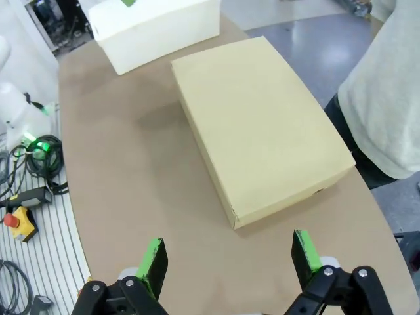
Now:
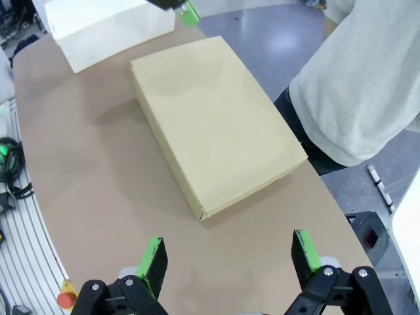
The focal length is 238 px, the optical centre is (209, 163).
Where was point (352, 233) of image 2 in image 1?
[399, 253]
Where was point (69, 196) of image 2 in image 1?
[103, 193]
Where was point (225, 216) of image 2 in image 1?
[263, 225]
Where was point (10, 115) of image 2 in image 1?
[55, 114]
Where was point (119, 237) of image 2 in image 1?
[149, 238]
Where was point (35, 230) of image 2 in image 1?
[69, 225]
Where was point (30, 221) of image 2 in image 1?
[65, 216]
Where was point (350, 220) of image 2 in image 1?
[398, 239]
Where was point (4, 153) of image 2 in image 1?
[45, 149]
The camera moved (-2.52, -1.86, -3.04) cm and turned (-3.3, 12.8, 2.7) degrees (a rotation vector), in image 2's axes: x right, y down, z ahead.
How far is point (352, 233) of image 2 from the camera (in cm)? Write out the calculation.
Match in image 1: (399, 253)
Lens distortion: too large to triangulate
Estimated depth: about 49.1 cm
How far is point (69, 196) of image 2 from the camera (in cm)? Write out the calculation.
Match in image 1: (103, 193)
Lens distortion: too large to triangulate
Estimated depth: about 44.9 cm
